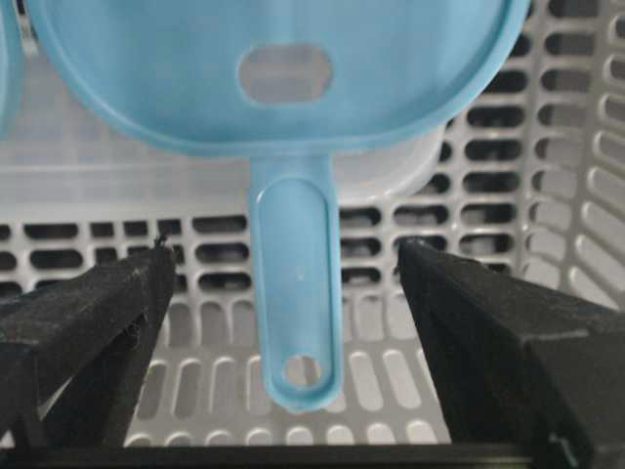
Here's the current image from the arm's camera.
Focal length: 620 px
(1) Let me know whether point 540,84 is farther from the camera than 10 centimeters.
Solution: Yes.
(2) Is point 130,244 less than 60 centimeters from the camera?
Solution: Yes.
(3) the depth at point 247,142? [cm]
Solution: 17.2 centimeters.
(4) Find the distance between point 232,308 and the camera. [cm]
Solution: 27.8 centimeters.
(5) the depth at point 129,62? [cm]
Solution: 16.6 centimeters.
